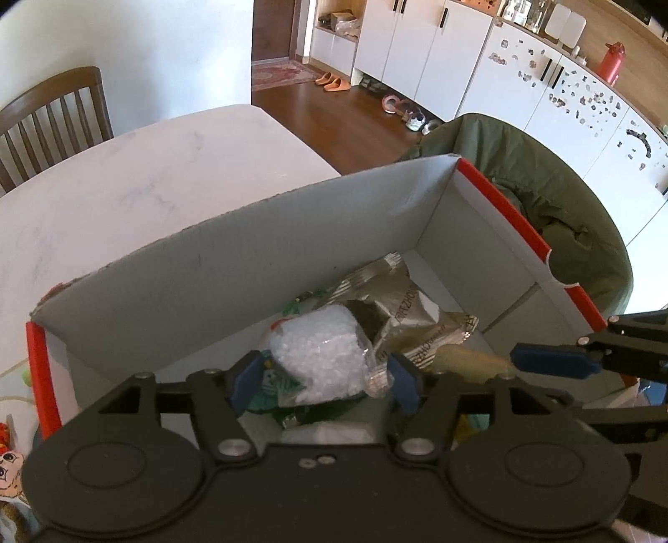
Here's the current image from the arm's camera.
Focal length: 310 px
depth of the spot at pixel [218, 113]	0.349 metres.
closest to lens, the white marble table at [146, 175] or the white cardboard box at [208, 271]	The white cardboard box.
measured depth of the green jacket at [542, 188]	0.406 metres.
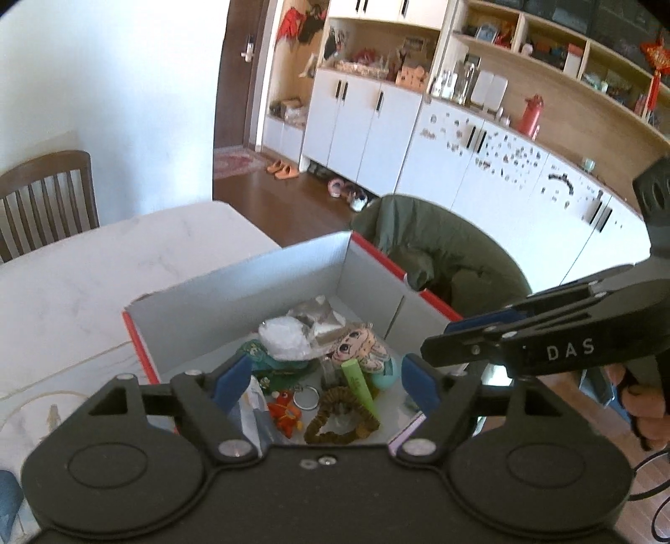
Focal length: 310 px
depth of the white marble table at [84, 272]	0.355 metres.
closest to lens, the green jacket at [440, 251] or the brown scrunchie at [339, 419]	The brown scrunchie.
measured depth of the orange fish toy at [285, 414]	0.265 metres.
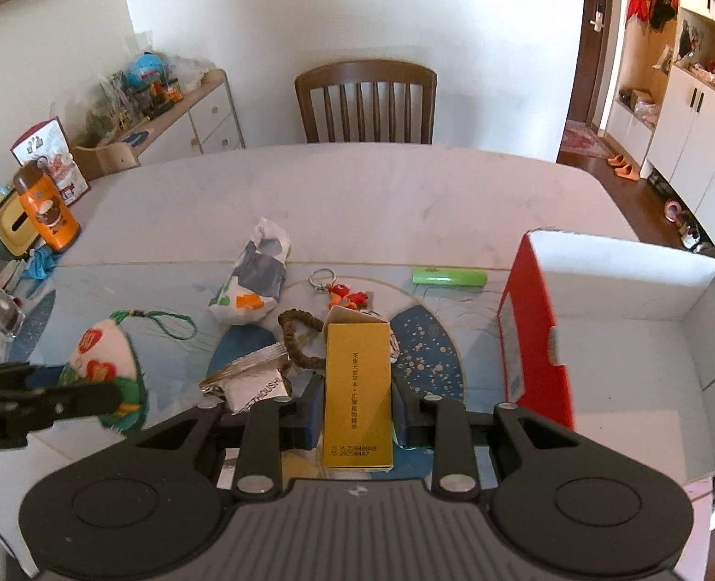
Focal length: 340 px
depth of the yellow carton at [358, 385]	0.121 metres.
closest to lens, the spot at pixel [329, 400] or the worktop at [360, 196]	The spot at pixel [329, 400].
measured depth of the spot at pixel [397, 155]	0.595 metres.
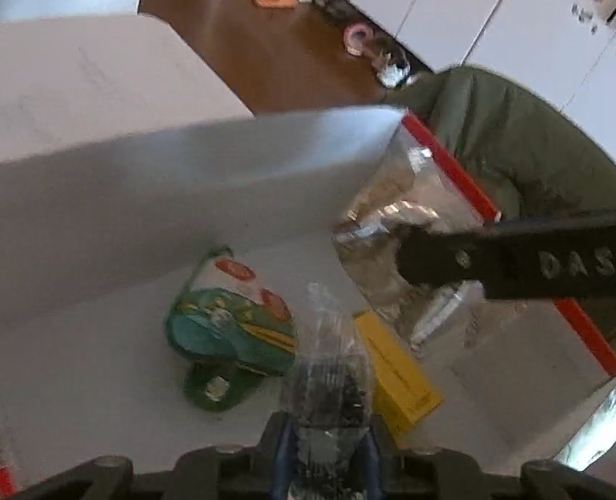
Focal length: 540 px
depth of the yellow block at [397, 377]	0.273 metres.
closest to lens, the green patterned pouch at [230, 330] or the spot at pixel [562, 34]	The green patterned pouch at [230, 330].
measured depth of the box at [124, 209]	0.248 metres.
